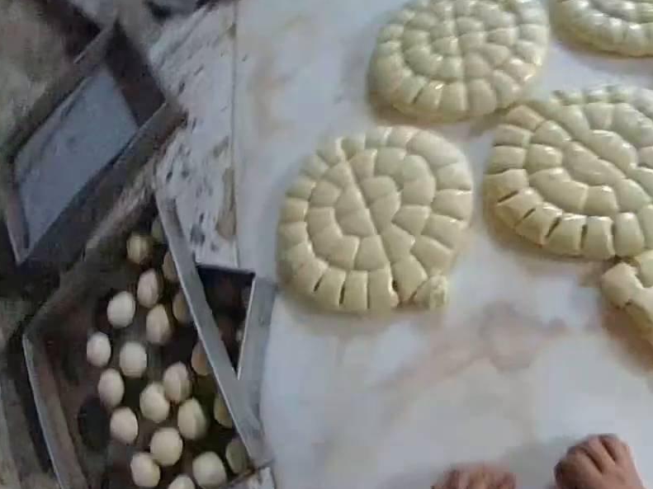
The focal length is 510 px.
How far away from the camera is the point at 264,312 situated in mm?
709

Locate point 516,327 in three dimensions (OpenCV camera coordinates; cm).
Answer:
(22.4, 9.7, 56.3)

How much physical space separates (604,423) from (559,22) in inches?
21.88

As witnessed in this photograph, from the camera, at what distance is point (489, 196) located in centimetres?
60.5

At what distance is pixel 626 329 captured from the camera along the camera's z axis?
1.625 feet

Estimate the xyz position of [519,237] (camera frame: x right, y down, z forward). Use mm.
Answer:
(229, -11, 576)

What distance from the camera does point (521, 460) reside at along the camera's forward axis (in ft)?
1.684

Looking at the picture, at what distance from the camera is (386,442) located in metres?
0.587

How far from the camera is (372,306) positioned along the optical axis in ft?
2.084

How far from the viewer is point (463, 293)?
0.590m

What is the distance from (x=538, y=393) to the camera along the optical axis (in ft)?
1.726

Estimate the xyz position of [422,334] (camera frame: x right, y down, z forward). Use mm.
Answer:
(116, 109, 599)

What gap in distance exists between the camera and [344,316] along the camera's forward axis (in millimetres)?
648
